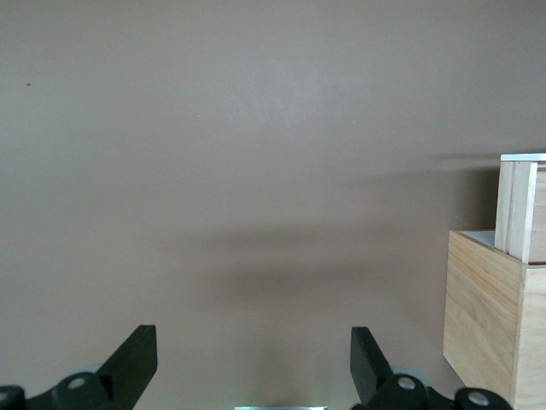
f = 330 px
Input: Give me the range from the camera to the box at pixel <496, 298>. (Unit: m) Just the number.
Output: 0.465
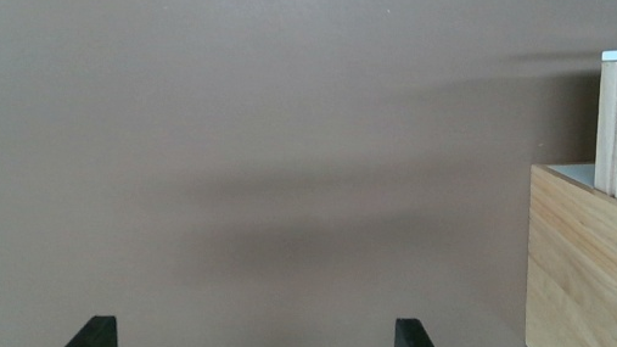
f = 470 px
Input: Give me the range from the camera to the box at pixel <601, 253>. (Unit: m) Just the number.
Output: 0.446
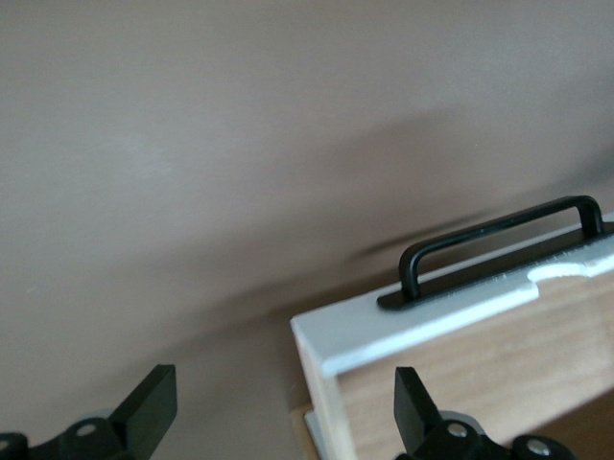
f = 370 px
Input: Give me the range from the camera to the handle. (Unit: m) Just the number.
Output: 0.266
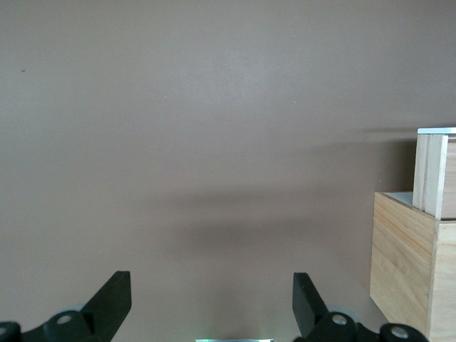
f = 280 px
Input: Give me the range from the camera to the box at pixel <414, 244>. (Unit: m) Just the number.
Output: 0.464
